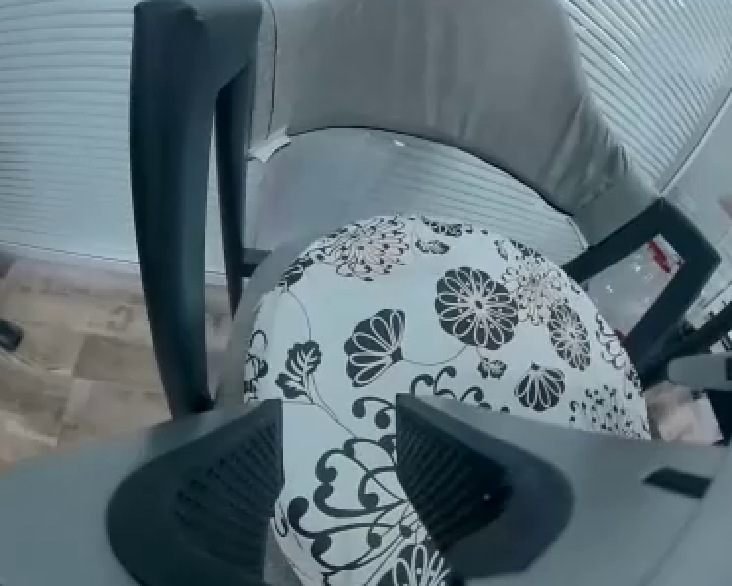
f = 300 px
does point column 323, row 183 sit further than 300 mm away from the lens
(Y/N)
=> Y
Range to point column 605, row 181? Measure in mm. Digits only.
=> 322
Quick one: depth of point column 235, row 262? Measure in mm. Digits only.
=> 276
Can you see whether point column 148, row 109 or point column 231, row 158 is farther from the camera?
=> point column 231, row 158
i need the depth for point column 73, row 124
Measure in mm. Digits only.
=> 332
